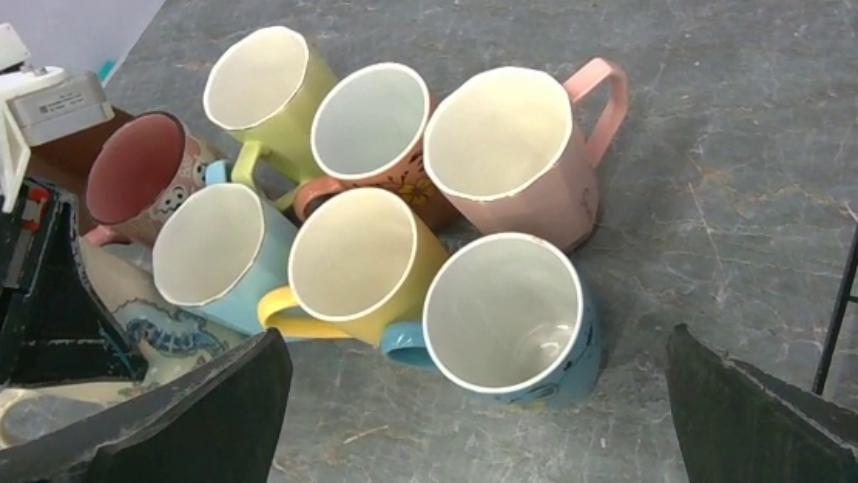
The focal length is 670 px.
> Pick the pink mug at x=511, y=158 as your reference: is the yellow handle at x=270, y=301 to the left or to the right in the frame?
Left
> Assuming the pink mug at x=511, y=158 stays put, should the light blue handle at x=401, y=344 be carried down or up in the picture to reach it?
Up
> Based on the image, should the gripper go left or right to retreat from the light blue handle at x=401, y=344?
Right
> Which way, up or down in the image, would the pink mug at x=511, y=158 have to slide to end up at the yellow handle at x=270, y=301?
Down
